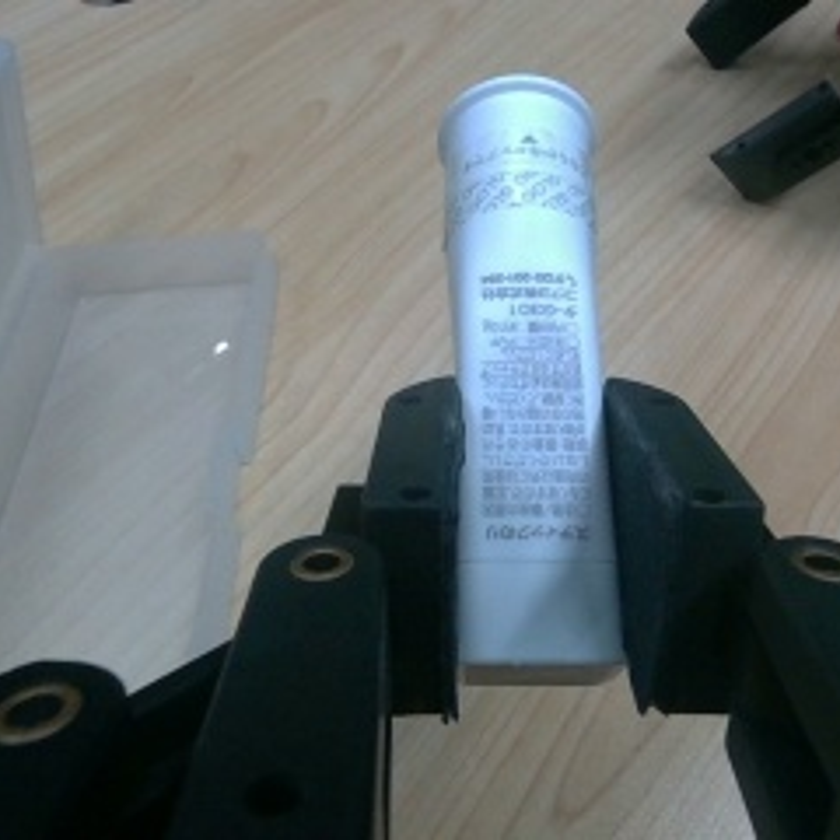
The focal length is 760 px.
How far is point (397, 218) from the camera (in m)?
0.26
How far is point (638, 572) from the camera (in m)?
0.09
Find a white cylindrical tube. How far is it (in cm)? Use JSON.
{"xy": [537, 575], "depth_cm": 9.2}
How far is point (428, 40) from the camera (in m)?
0.33
